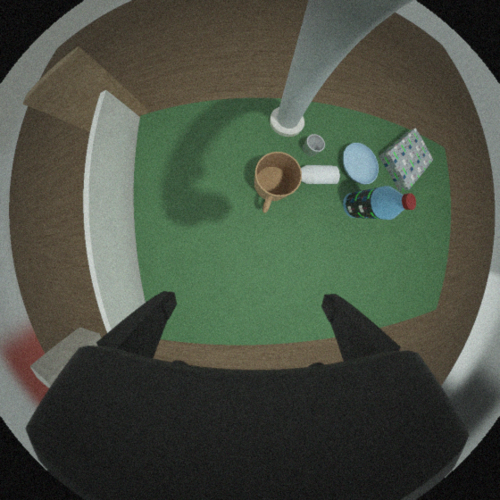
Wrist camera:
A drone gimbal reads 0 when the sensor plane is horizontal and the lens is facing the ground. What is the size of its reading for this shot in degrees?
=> Approximately 10°.
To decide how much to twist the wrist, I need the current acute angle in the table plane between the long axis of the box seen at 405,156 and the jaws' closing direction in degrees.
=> Approximately 40°.
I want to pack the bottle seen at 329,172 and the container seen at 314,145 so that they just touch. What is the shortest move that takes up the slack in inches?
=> Approximately 1.2 in.
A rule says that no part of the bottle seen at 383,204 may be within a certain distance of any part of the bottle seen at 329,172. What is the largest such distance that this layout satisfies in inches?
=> Approximately 1.9 in.
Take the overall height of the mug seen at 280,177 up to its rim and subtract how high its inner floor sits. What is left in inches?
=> Approximately 4.1 in.
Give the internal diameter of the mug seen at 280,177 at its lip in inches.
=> Approximately 3.4 in.
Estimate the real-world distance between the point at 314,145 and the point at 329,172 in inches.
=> Approximately 3.8 in.
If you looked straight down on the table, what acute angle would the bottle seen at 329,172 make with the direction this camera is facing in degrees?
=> Approximately 84°.
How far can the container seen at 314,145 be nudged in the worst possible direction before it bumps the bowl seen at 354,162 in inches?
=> Approximately 2.4 in.
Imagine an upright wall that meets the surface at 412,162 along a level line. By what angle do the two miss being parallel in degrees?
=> Approximately 90°.
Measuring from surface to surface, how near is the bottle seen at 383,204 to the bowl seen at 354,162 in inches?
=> Approximately 0.9 in.
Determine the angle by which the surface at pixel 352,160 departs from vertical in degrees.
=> Approximately 90°.
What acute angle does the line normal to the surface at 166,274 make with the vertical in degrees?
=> Approximately 0°.
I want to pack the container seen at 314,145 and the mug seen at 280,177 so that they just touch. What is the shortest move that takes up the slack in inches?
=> Approximately 2.9 in.
